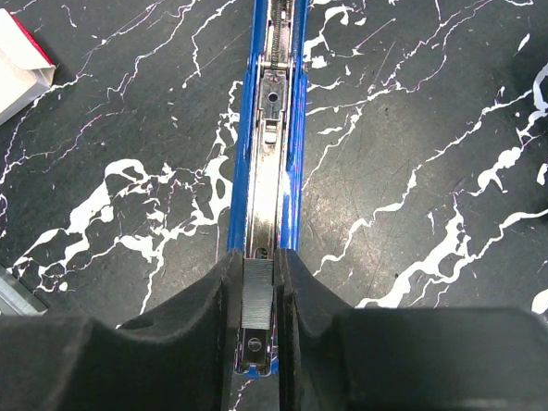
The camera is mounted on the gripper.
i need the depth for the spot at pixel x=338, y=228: approximately 7.3 inches
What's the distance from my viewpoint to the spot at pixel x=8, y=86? approximately 7.3 inches
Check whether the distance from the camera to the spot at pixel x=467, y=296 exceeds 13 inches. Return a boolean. false
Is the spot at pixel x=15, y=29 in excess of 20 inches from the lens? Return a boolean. false
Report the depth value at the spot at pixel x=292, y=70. approximately 6.4 inches
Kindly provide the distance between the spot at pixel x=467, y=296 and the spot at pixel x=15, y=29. approximately 10.2 inches
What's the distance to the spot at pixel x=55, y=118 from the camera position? approximately 7.4 inches
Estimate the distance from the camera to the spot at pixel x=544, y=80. approximately 7.4 inches
